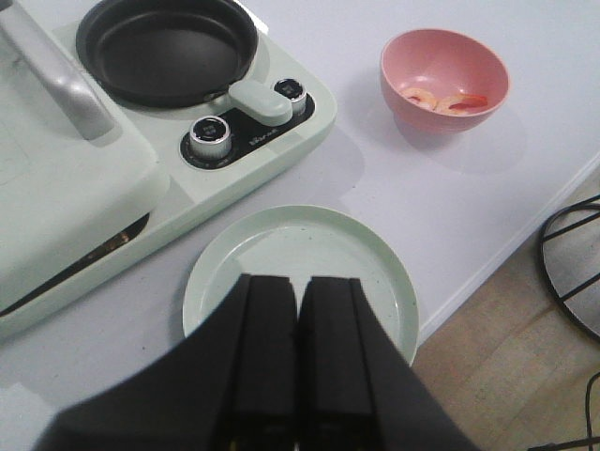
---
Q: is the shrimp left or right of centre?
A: right
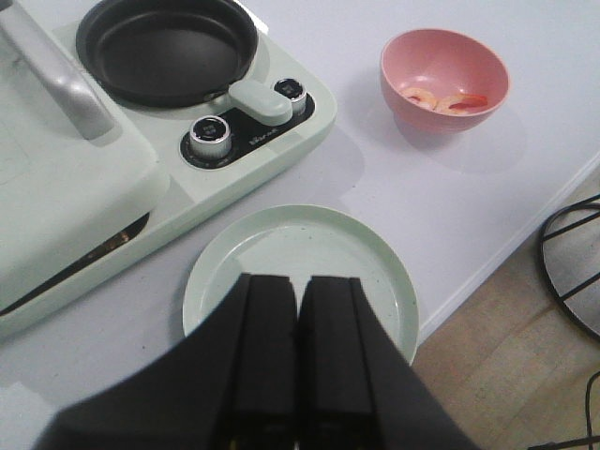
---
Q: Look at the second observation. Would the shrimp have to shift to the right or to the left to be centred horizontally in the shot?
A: left
